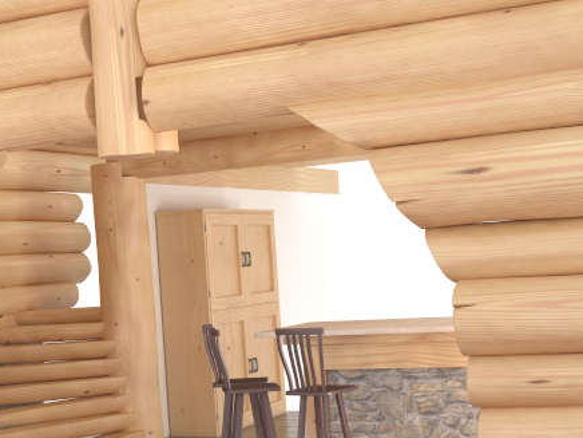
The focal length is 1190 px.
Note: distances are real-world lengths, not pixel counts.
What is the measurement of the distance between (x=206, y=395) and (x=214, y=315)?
85 centimetres

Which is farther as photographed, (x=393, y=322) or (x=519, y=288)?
(x=393, y=322)

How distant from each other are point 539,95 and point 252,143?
4.72 m

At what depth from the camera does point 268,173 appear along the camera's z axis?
15494 millimetres

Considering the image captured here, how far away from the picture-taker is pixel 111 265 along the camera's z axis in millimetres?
11861

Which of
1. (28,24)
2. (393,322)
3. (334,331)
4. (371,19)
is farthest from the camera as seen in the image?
(393,322)

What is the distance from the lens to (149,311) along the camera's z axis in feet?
39.3

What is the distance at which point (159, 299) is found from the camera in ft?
41.5

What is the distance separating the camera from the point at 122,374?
1179 cm

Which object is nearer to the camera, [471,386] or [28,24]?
[471,386]

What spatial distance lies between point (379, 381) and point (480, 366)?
82.6 inches

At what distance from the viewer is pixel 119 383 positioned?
11.8 meters

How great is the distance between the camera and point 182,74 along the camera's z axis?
25.8 feet

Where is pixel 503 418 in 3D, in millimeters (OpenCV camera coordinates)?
(1226, 1162, 7006)

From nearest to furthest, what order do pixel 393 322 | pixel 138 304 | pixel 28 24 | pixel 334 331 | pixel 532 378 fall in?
pixel 532 378 → pixel 28 24 → pixel 334 331 → pixel 393 322 → pixel 138 304

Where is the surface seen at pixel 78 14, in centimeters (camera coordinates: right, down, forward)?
(-148, -142, 821)

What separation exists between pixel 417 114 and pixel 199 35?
1583 mm

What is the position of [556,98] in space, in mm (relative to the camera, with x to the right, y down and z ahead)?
(1486, -674, 6919)

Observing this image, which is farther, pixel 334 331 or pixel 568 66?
pixel 334 331

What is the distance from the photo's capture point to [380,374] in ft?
29.9

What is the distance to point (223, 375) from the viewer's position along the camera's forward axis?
9023 mm

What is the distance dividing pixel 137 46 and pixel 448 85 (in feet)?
7.07

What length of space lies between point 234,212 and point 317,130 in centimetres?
238
